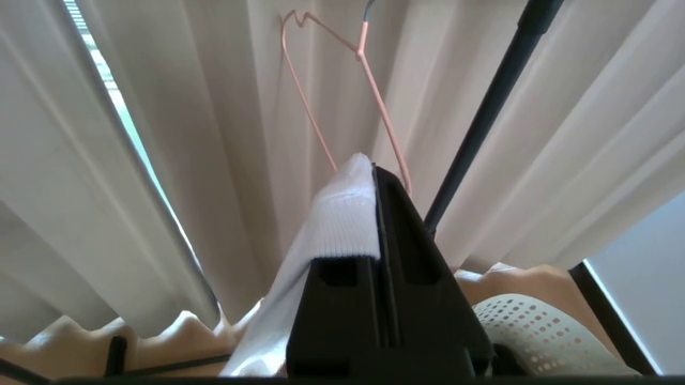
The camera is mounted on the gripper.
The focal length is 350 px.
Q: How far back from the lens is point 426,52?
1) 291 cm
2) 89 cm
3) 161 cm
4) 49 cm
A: 4) 49 cm
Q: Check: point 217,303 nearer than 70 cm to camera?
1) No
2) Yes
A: 1) No
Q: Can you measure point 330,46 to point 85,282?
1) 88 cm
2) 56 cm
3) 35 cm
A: 1) 88 cm
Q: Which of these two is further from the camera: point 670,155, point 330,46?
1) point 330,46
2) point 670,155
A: 2) point 670,155
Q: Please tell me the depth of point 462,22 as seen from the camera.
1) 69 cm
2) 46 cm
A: 2) 46 cm
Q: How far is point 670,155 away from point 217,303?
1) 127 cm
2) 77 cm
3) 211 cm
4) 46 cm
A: 1) 127 cm
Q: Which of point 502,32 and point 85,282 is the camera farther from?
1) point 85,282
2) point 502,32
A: 1) point 85,282
